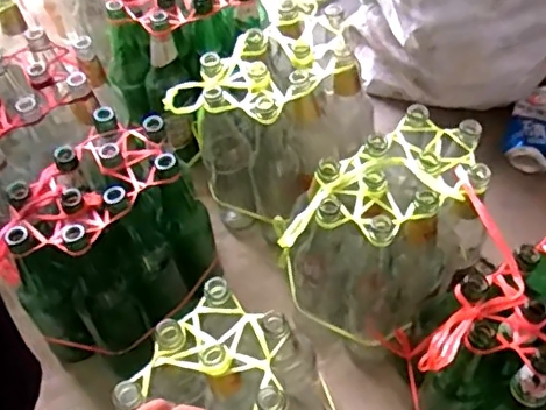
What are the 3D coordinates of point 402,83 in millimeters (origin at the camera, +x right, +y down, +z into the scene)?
(208, -196, 1048)

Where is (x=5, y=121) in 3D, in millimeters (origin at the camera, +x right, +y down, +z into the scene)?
(-321, -100, 786)

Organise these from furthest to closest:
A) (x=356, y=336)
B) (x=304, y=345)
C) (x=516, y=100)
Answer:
(x=516, y=100) > (x=356, y=336) > (x=304, y=345)

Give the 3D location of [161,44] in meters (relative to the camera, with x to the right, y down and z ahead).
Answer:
(-0.151, -0.217, 0.885)

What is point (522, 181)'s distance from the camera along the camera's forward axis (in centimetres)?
101.6

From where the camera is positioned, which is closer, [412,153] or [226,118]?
[412,153]

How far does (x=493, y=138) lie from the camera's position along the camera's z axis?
40.39 inches

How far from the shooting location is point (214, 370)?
2.043 feet

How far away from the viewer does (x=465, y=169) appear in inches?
29.84

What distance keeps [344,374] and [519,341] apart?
291mm

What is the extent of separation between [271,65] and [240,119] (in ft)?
0.380

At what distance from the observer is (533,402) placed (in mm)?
646

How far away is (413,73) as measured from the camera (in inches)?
39.88

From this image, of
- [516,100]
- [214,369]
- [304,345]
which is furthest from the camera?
[516,100]

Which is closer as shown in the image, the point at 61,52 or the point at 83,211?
the point at 83,211

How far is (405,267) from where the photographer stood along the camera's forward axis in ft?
2.607

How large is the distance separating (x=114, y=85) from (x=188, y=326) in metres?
0.414

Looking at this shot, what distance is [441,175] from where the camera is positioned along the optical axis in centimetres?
75.6

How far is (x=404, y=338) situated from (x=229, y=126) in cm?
36.2

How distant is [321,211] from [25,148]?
1.513 feet

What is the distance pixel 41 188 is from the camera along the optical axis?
726mm

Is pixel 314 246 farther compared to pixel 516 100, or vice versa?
pixel 516 100

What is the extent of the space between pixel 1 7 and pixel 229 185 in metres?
0.410
